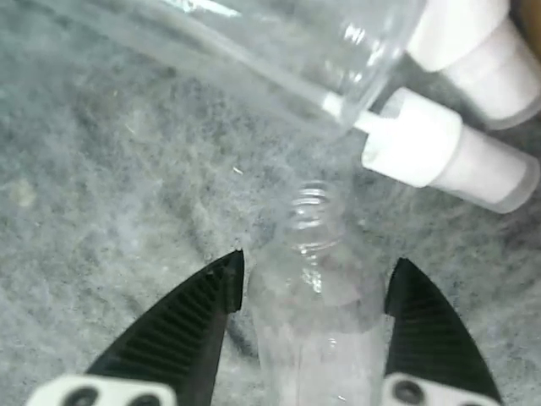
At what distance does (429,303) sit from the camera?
103 mm

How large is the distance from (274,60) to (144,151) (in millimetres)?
50

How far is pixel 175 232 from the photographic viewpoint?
13.3cm

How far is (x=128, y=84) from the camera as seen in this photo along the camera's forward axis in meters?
0.114

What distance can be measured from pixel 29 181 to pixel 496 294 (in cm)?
17.1

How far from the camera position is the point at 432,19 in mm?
93

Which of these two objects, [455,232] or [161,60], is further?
[455,232]

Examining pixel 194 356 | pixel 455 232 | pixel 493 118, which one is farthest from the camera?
pixel 455 232

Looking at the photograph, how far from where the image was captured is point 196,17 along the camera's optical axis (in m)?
0.107

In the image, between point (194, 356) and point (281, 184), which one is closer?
point (194, 356)

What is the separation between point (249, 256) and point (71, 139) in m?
0.070

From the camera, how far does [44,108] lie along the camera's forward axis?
117 mm

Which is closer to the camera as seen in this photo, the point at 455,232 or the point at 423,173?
the point at 423,173

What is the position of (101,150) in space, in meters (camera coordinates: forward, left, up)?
(0.122, 0.057, 0.017)

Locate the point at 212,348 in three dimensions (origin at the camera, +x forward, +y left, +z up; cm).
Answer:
(9.9, 1.7, -3.8)

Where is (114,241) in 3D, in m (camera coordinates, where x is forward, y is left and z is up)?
(0.135, 0.058, -0.013)

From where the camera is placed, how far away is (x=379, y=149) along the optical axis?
4.15 inches

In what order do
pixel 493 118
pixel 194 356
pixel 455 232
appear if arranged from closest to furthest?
pixel 194 356, pixel 493 118, pixel 455 232

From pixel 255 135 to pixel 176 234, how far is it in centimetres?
4.5

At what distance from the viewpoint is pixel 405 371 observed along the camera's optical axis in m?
0.081

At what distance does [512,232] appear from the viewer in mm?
134
